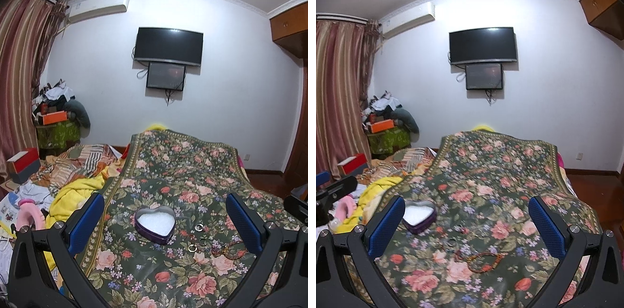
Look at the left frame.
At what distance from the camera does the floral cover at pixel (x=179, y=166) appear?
74.6 centimetres
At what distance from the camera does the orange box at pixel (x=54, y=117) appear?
119.5 centimetres
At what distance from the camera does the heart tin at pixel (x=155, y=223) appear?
30.9 centimetres
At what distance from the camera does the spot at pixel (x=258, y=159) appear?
169.9 centimetres
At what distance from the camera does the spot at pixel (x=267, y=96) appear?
135.0 centimetres
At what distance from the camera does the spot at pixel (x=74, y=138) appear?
155.7 centimetres
